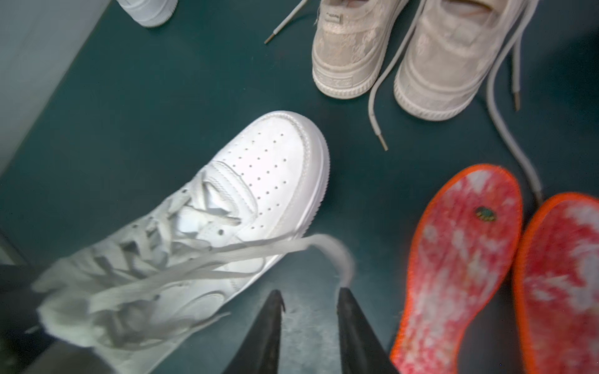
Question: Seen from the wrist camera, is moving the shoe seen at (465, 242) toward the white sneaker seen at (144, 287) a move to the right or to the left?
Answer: Left.

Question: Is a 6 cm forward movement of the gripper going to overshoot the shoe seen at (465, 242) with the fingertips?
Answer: No.

